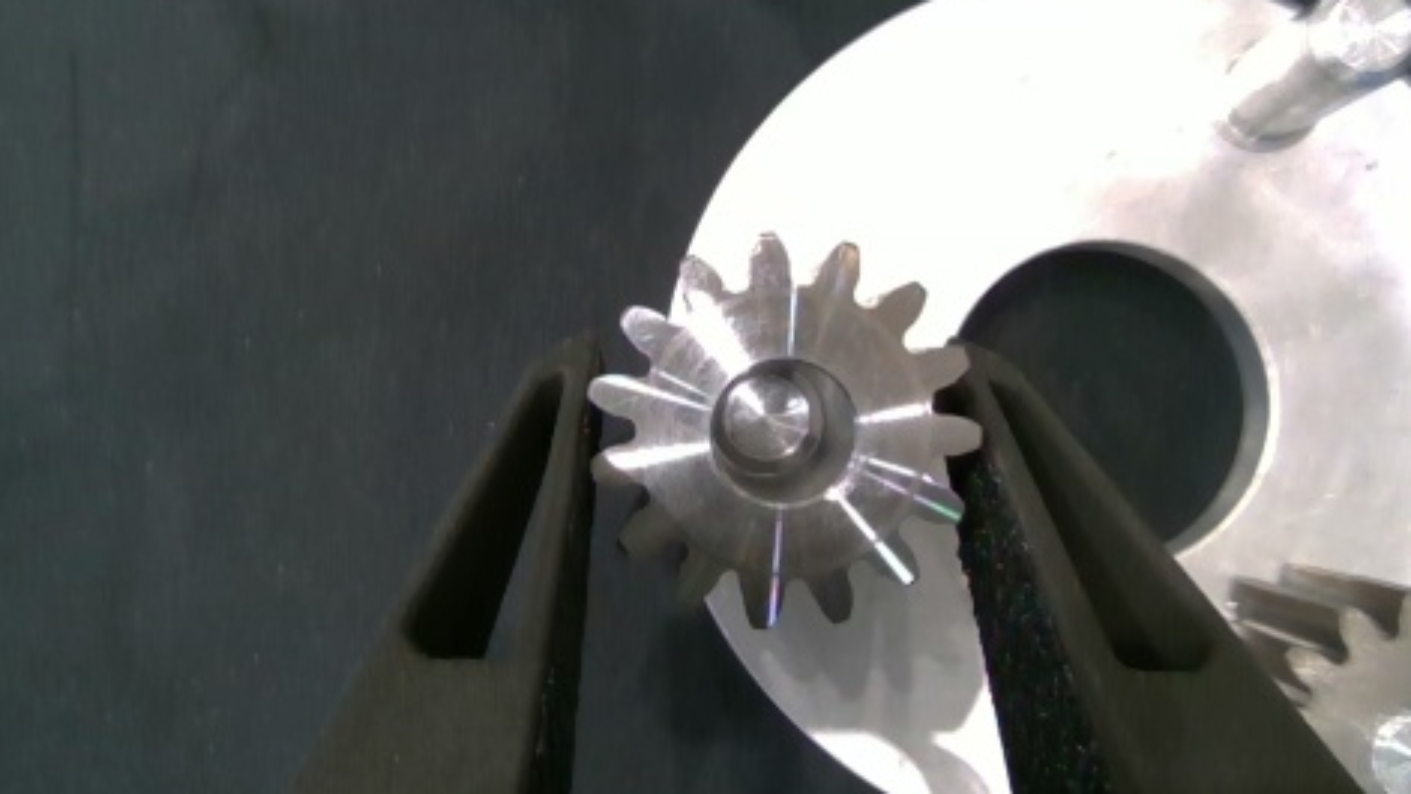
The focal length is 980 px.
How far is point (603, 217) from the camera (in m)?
0.156
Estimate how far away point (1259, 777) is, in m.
0.068
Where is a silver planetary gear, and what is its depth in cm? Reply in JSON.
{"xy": [789, 447], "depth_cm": 10.3}
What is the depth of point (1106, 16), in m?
0.146
